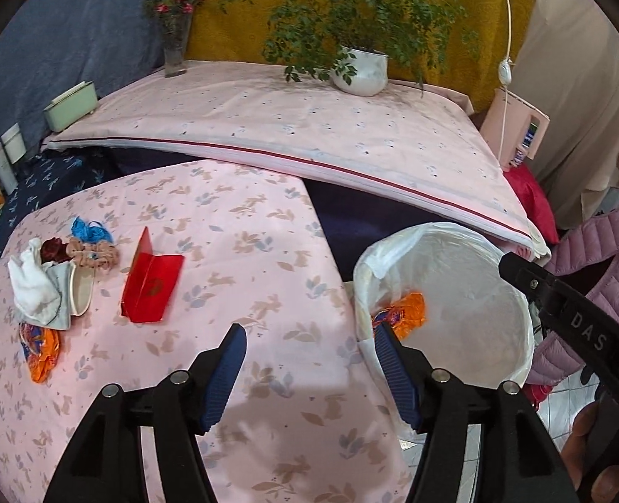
Q: How far is the spot at pixel (490, 128) from me, looking through this camera, in inches?
A: 22 inches
Q: What's the depth of the spot at pixel (108, 297) in this frame, in inches?
A: 9 inches
Q: Along the viewing direction, how far away is the spot at pixel (347, 178), in inches?
A: 14 inches
Q: So how far is the spot at pixel (190, 105) from the spot at pixel (206, 174), in inches?
A: 11 inches
Q: How far does the spot at pixel (102, 149) lie from the point of view of this shot, in inches?
A: 21 inches
Q: Is the spot at pixel (206, 174) further away from the camera than the spot at pixel (196, 260)? Return a boolean.
A: true
